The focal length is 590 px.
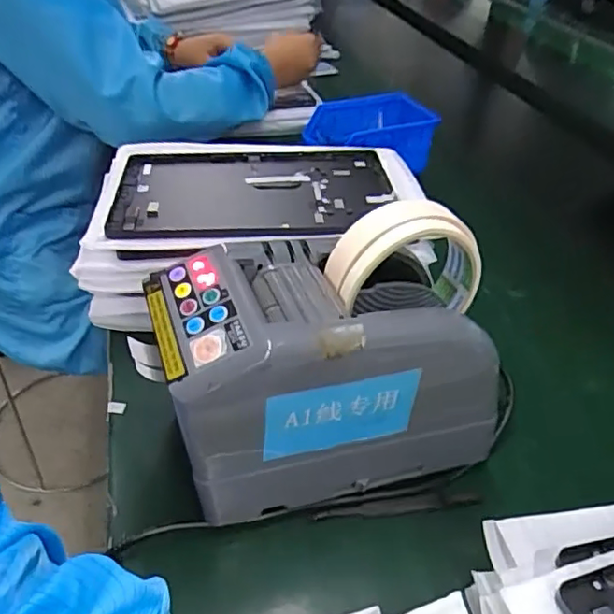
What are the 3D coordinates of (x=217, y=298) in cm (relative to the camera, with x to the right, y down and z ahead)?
(-4.9, -0.4, 31.9)

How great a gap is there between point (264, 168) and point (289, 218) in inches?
3.86

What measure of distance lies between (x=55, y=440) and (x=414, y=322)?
119.4 centimetres

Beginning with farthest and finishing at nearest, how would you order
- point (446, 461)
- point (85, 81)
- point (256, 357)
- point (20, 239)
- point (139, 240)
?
point (20, 239)
point (85, 81)
point (139, 240)
point (446, 461)
point (256, 357)

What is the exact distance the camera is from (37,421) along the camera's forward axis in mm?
1359

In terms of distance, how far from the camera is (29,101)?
2.401ft

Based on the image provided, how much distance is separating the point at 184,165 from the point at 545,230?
600mm

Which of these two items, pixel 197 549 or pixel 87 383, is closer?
pixel 197 549

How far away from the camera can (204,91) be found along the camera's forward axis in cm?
75.7

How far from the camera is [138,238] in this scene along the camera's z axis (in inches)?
18.21

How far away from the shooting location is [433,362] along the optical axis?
0.326 m

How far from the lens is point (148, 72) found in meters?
0.696

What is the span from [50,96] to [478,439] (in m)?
0.630

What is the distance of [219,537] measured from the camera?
34.9 cm

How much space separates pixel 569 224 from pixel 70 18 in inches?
28.02

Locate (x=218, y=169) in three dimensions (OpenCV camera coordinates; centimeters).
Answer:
(-8.7, -13.3, 58.1)

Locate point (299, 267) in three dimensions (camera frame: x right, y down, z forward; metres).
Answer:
(-0.005, -0.023, 0.361)

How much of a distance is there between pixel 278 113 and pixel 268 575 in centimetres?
66.7

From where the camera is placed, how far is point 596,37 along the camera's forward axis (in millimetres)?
1455

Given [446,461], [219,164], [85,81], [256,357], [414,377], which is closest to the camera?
[256,357]

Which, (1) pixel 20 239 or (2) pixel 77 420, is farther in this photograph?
(2) pixel 77 420

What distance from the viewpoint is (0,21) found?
25.56 inches

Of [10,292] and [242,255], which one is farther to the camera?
[10,292]
